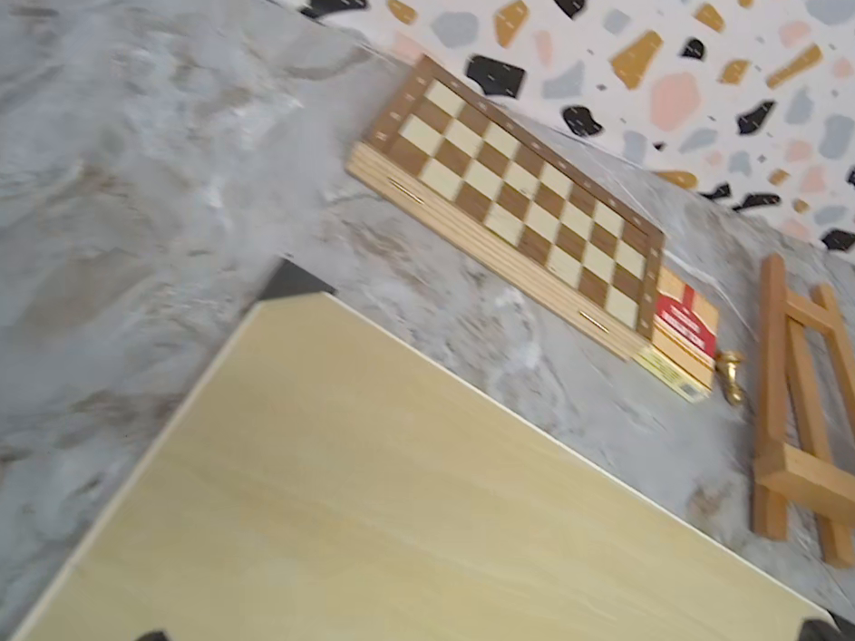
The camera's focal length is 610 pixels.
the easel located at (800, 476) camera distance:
417 mm
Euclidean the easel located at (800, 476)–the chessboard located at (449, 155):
316 mm
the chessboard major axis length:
234 mm
